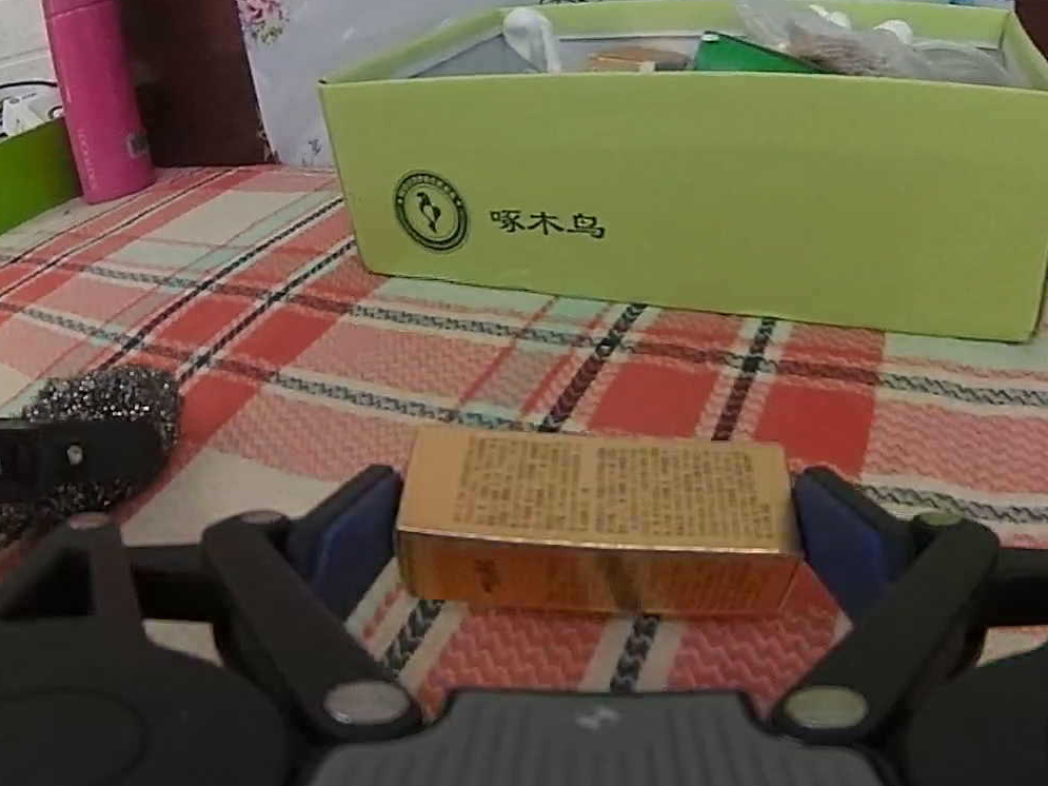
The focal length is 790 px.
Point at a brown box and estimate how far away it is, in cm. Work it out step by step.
Position in the image: (508, 519)
Endpoints: (399, 512), (796, 534)
Size in the image = √((796 - 399)² + (534 - 512)²) = 398 px
True size ≈ 6.7 cm
Depth = focal length × true size / size in the image = 790 × 6.7 / 398 = 13.3 cm
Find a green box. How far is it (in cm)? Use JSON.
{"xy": [900, 207], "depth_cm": 23.7}
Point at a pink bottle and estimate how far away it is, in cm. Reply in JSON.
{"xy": [80, 6], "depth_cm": 47.9}
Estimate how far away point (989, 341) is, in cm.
24.8
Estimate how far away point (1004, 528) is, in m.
0.18
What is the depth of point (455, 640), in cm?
16.6
